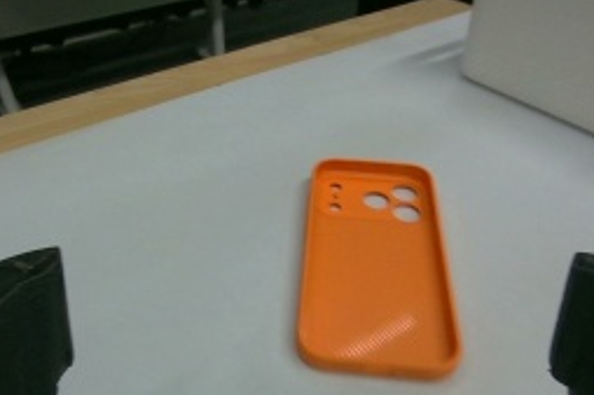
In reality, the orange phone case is 0.076 meters wide.
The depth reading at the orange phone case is 0.247 meters.
